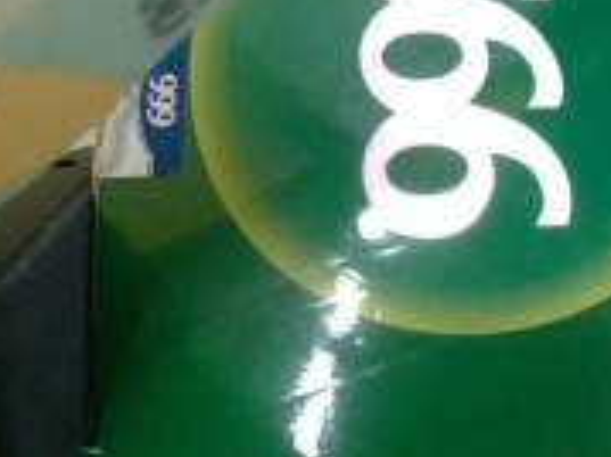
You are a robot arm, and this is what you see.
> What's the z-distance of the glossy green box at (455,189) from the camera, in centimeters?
7 cm
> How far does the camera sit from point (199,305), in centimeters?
7 cm
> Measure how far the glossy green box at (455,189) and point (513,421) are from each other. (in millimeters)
21 mm
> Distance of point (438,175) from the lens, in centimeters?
7 cm
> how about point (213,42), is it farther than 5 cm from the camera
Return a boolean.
True
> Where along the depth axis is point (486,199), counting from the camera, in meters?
0.06 m
